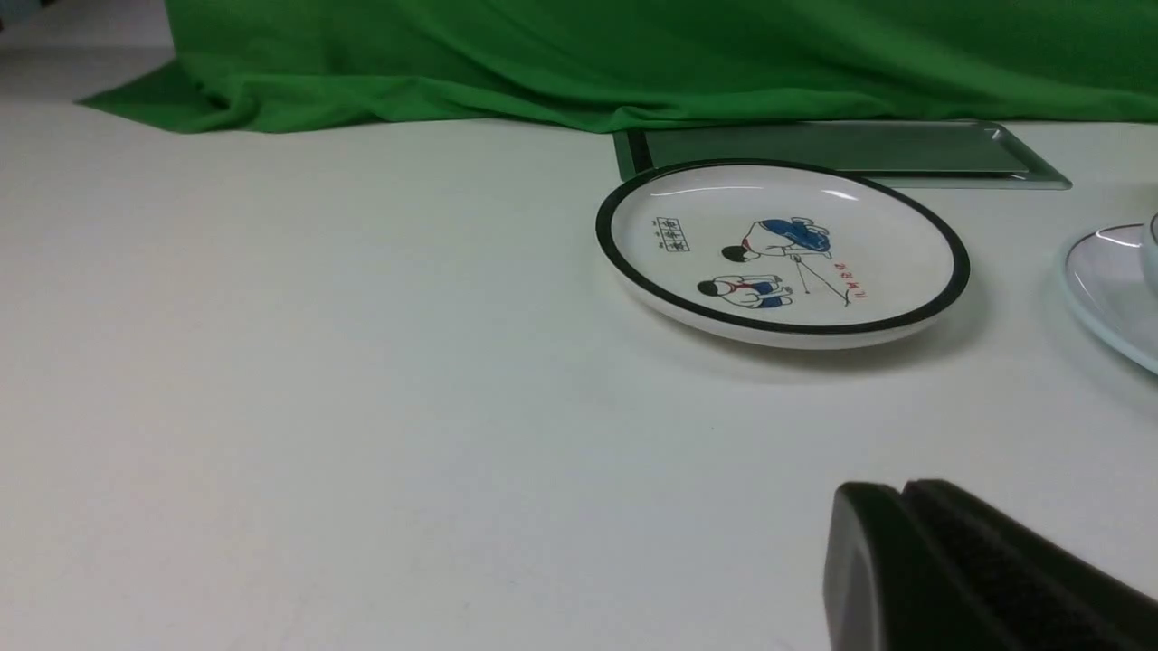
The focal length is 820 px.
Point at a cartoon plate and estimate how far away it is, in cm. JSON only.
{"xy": [782, 254], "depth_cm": 45.0}
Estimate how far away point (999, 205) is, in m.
0.523
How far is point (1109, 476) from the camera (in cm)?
32.3
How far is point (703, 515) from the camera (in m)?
0.300
